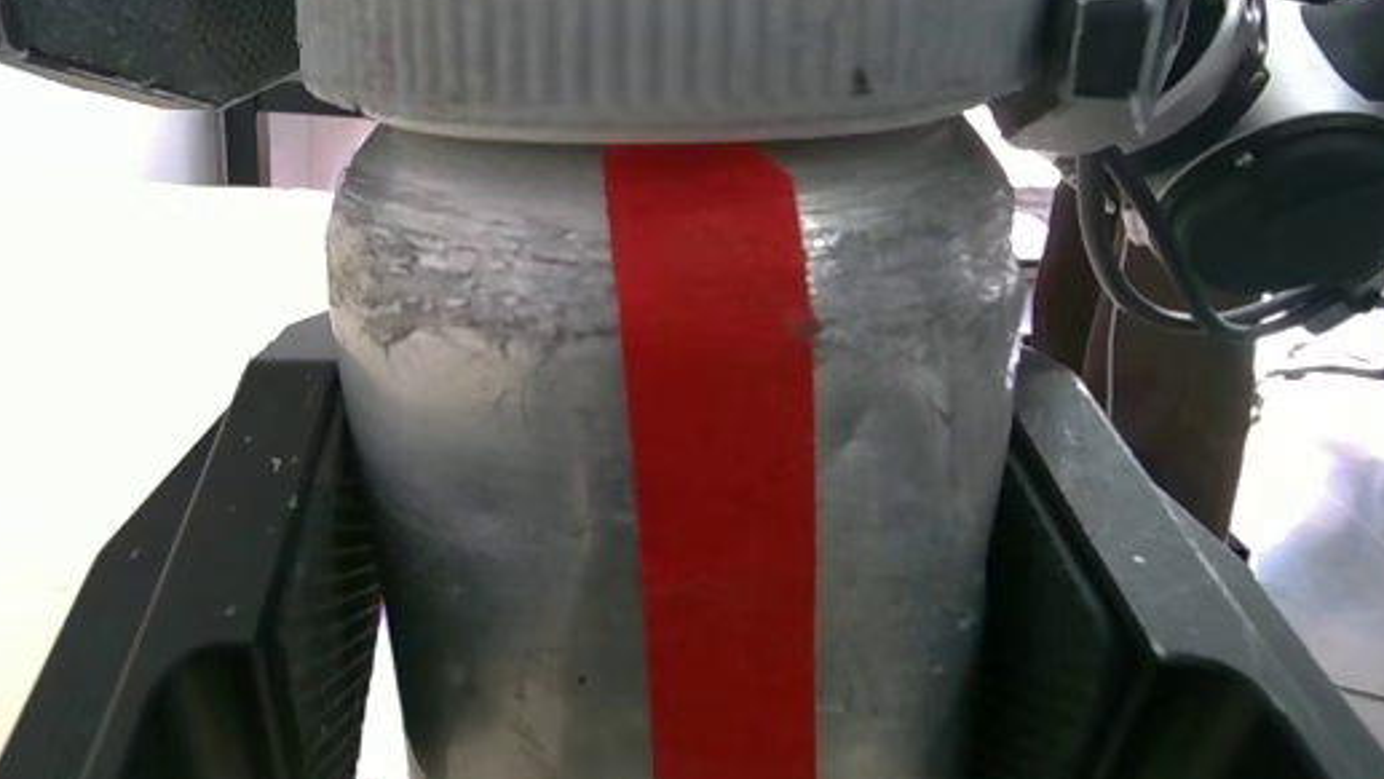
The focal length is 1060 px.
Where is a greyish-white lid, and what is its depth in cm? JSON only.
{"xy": [649, 33], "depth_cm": 5.6}
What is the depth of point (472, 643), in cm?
6.8
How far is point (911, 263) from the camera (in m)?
0.06
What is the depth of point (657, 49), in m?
0.06
